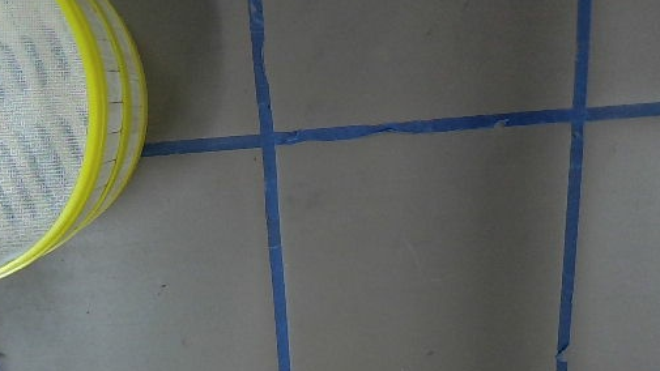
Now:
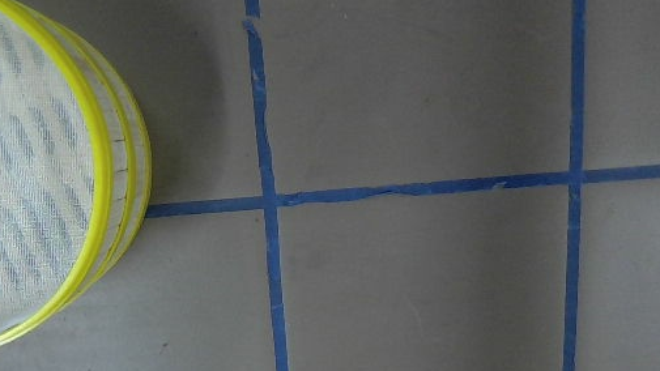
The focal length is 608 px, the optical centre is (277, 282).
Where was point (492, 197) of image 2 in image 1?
[493, 135]
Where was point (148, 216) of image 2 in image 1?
[145, 154]
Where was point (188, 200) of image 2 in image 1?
[185, 138]
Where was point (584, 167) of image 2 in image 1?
[588, 105]
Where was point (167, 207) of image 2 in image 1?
[164, 145]
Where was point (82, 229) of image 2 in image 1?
[77, 163]
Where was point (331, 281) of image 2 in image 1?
[329, 221]
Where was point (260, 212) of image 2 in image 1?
[258, 150]
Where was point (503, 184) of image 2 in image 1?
[505, 122]
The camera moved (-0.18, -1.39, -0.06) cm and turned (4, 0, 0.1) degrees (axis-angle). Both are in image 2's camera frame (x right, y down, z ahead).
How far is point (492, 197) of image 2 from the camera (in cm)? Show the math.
Same point in image 1: (493, 135)
Lens distortion: small
Corrected for the turn = (493, 135) rotated by (-4, 0, -0.1) degrees = (490, 179)
Disparity in y = 179 - 197 = -18 px
Pixels from centre = 179 - 282 = -103 px
Depth = (focal length × move down - pixels from centre × move ahead) / disparity = (608 × (-1.39) - (-103) × (-0.06)) / (-18) = (-845.12 - 6.18) / (-18) = -851.3 / (-18) = 47.3 cm
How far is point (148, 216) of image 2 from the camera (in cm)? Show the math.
Same point in image 1: (145, 154)
Lens distortion: small
Corrected for the turn = (145, 154) rotated by (-4, 0, -0.1) degrees = (146, 198)
Disparity in y = 198 - 216 = -18 px
Pixels from centre = 198 - 282 = -84 px
Depth = (focal length × move down - pixels from centre × move ahead) / disparity = (608 × (-1.39) - (-84) × (-0.06)) / (-18) = (-845.12 - 5.04) / (-18) = -850.16 / (-18) = 47.2 cm
